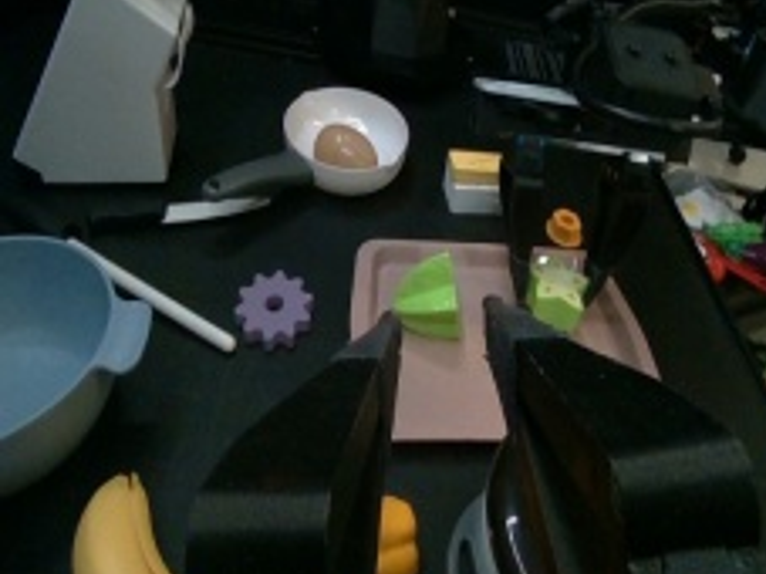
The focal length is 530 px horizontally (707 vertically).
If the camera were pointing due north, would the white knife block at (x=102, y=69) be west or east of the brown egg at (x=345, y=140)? West
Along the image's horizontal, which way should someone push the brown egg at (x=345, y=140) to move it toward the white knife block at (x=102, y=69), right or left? Left
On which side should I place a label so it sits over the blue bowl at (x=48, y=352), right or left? Left
